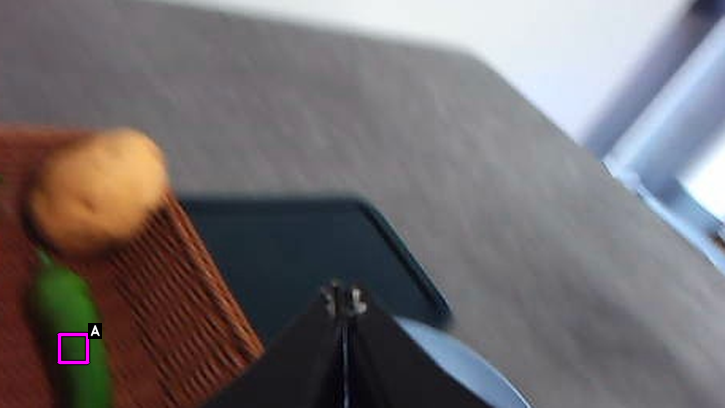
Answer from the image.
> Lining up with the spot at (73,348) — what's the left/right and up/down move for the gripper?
13.9 cm to the left, then 14.8 cm down
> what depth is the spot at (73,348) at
37.2 cm
